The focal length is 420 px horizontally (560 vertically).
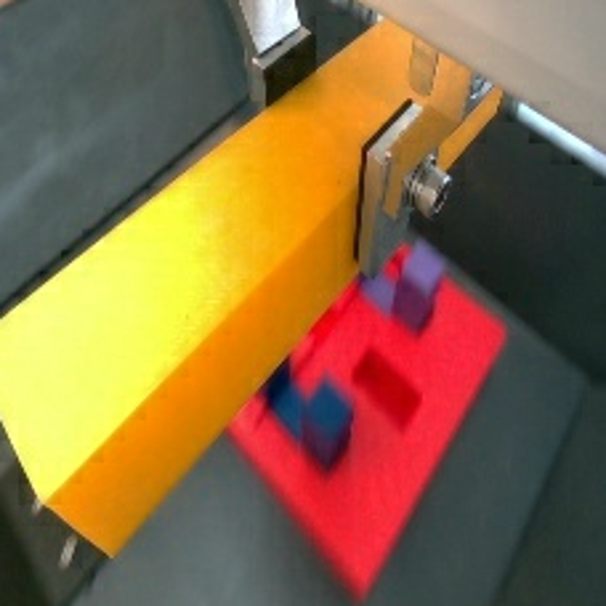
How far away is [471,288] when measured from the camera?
487 millimetres

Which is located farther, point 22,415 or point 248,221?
point 248,221

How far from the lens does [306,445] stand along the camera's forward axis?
13.78 inches

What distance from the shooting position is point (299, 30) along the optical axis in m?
0.152

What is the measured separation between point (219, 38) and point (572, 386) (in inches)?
22.61

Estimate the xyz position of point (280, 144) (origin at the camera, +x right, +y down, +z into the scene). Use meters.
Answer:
(-0.008, -0.040, 0.140)

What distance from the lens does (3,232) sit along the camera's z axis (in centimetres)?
48.5

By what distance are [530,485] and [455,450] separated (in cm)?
7.2

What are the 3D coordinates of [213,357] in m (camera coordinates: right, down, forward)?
(-0.024, 0.011, 0.112)

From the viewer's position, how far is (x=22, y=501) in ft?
1.289

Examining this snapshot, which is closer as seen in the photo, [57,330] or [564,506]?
[57,330]

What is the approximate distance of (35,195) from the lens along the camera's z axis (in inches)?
19.68

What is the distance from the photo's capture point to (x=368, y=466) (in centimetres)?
35.2

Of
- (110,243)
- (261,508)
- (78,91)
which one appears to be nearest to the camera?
(110,243)

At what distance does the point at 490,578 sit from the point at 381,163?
355mm

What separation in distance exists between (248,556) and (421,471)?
164mm

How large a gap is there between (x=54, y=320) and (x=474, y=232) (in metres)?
0.442

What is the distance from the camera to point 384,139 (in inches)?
4.80

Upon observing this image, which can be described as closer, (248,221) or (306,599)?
(248,221)

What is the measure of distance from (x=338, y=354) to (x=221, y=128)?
346 millimetres

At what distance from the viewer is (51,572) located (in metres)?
0.368

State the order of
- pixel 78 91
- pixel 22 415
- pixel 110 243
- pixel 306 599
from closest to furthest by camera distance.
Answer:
pixel 22 415 < pixel 110 243 < pixel 306 599 < pixel 78 91

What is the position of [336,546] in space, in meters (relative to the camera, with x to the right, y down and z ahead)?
(0.026, 0.143, 0.327)
